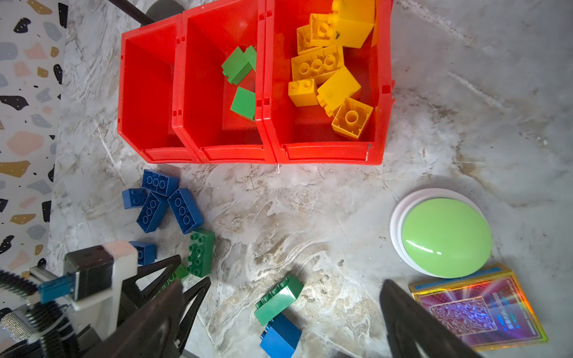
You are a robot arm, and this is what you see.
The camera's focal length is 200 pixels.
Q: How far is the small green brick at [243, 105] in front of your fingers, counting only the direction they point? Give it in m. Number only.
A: 0.223
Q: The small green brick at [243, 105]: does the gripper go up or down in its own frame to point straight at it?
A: up
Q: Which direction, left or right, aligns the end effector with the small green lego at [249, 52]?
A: left
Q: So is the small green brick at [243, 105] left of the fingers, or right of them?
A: left
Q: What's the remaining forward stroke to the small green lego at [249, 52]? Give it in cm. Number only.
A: 25.4
